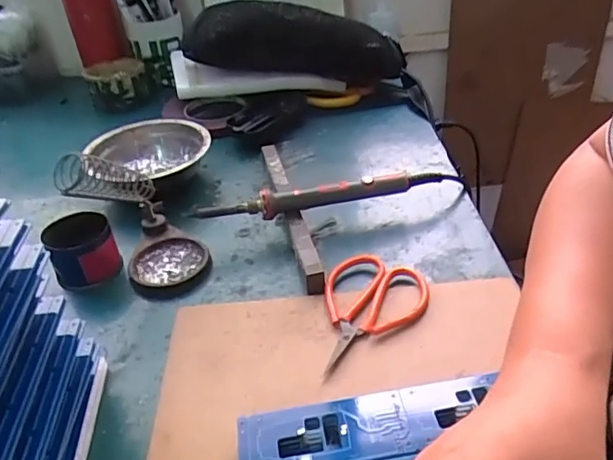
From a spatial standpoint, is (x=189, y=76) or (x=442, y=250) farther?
(x=189, y=76)

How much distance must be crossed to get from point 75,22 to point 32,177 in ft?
0.748

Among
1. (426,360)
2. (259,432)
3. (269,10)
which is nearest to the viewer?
(259,432)

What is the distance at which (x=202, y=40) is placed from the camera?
1.972 ft

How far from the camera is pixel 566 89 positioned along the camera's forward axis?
803mm

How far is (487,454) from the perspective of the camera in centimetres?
19.3

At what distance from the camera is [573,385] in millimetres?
212

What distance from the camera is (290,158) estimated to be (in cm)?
56.7

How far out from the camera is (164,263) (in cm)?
44.5

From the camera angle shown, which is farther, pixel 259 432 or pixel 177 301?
pixel 177 301

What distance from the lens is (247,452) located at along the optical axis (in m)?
0.288

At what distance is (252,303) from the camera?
0.407m

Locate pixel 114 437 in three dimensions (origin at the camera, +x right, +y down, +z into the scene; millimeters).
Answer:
(-117, 127, 326)

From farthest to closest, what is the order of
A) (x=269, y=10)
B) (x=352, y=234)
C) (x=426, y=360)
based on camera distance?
1. (x=269, y=10)
2. (x=352, y=234)
3. (x=426, y=360)

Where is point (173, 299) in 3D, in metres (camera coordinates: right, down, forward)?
(-0.105, 0.055, 0.419)

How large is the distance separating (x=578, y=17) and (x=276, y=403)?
801mm

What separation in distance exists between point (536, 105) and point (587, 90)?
0.082m

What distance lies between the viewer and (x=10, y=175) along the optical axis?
0.643 meters

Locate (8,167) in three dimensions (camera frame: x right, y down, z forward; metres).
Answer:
(-0.359, -0.075, 0.644)

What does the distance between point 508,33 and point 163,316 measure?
2.173 ft

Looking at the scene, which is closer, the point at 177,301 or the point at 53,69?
the point at 177,301

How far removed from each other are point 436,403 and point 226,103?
462 millimetres

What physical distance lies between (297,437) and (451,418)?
0.089 m
